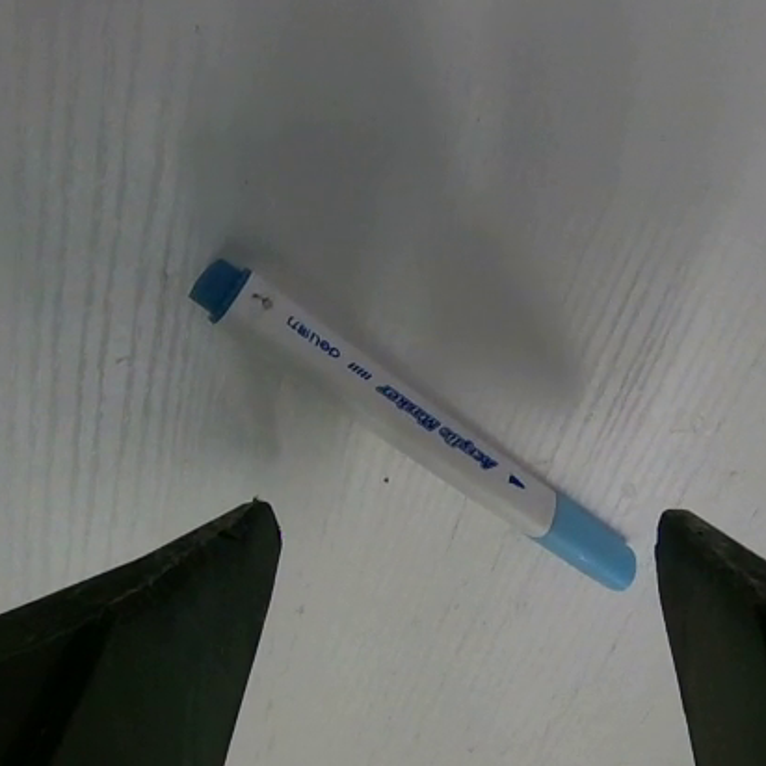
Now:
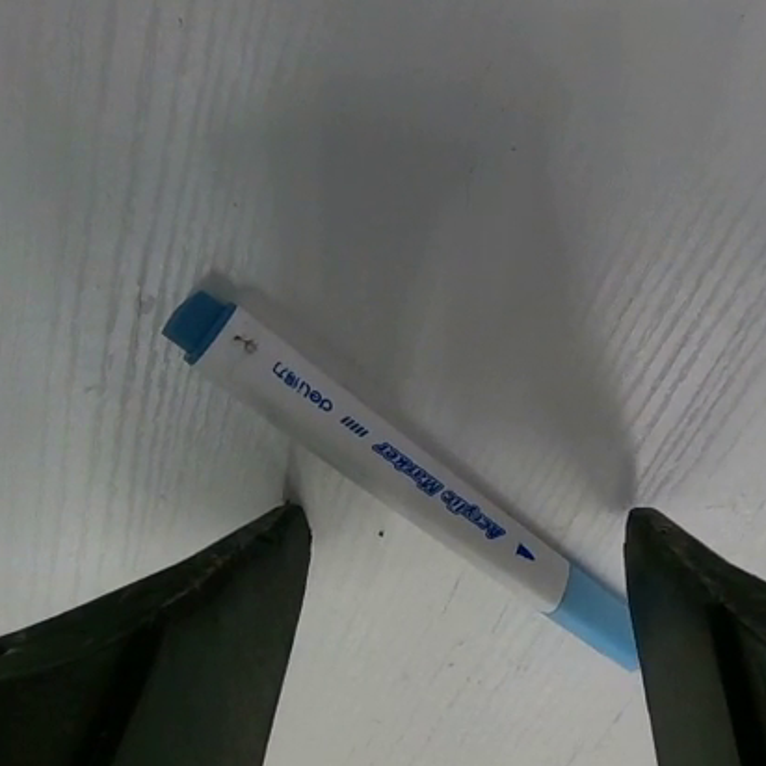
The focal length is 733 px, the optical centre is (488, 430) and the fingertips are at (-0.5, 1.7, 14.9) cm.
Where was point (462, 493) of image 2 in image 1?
[457, 430]
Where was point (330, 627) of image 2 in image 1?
[344, 576]
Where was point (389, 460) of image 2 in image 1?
[392, 400]
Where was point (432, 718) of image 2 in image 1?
[443, 663]
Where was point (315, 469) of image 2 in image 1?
[324, 419]
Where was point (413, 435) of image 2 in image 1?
[409, 380]
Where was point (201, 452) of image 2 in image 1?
[221, 414]
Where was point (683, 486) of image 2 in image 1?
[648, 413]
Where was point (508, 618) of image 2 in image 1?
[506, 550]
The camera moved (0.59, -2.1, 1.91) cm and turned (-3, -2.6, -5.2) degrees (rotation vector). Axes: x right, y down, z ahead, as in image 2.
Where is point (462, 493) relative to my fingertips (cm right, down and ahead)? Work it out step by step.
Match in image 1: (457, 430)
Lens distortion: small
Without the rotation = (457, 430) rotated by (3, 2.6, 5.2) degrees = (492, 390)
Disparity in y = 390 − 493 = -103 px
Pixels from centre = 390 − 430 = -40 px
Depth = (focal length × move down − pixels from centre × move ahead) / disparity = (733 × (-2.1) − (-40) × 1.91) / (-103) = (-1539.3 − (-76.4)) / (-103) = -1462.9 / (-103) = 14.2 cm
Right of the camera = (x − centre x) × depth / focal length = (462 − 488) × 14.2 / 733 = -0.5 cm
Down from the camera = (y − centre y) × depth / focal length = (493 − 430) × 14.2 / 733 = 1.2 cm
From the fingertips = (right, down, depth) − fingertips = (-0.5, 1.2, 14.2) − (-0.5, 1.7, 14.9) = (0.0, -0.5, -0.7) cm
Between the fingers? yes
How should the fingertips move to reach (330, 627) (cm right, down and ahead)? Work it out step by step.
Match in image 1: (344, 576)
Lens distortion: small
Without the rotation = (344, 576) rotated by (3, 2.6, 5.2) degrees = (369, 524)
Disparity in y = 524 − 627 = -103 px
Pixels from centre = 524 − 430 = 94 px
Depth = (focal length × move down − pixels from centre × move ahead) / disparity = (733 × (-2.1) − 94 × 1.91) / (-103) = (-1539.3 − 179.54) / (-103) = -1718.84 / (-103) = 16.7 cm
Right of the camera = (x − centre x) × depth / focal length = (330 − 488) × 16.7 / 733 = -3.6 cm
Down from the camera = (y − centre y) × depth / focal length = (627 − 430) × 16.7 / 733 = 4.5 cm
From the fingertips = (right, down, depth) − fingertips = (-3.6, 4.5, 16.7) − (-0.5, 1.7, 14.9) = (-3.1, 2.8, 1.8) cm
Between the fingers? no
